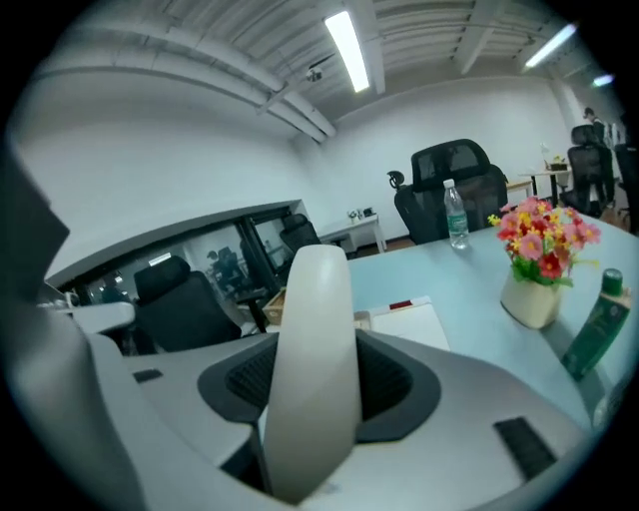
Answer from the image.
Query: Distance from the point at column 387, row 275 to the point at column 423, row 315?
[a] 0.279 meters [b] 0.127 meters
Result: a
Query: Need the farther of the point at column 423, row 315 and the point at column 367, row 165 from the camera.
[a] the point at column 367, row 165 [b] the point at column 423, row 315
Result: a
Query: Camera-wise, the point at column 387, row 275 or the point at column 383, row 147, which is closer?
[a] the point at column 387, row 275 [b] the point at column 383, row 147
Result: a
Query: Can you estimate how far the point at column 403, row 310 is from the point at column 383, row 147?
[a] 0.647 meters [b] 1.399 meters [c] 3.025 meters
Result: c
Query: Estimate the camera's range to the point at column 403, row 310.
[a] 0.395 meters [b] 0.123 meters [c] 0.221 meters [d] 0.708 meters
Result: c
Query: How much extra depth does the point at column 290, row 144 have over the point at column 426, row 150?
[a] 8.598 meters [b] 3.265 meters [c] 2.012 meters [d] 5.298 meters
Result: c
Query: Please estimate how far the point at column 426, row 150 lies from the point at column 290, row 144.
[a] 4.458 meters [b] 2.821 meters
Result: b
